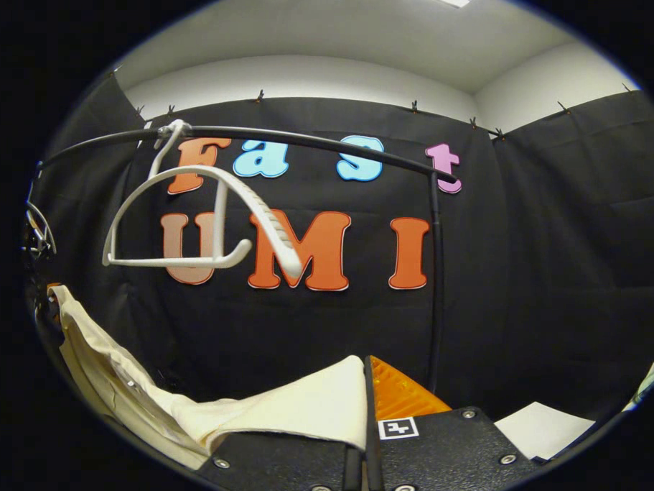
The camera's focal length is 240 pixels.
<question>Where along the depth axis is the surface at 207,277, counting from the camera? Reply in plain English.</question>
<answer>The camera sees the surface at 207,277 at a depth of 783 mm.</answer>
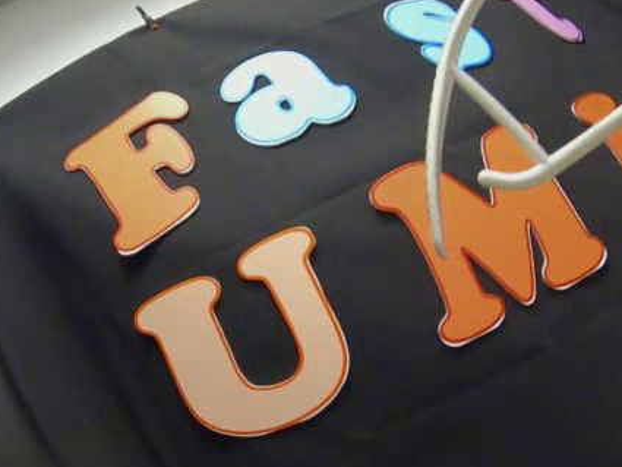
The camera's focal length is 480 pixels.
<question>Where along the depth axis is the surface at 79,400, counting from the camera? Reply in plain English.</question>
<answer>The camera sees the surface at 79,400 at a depth of 653 mm.</answer>
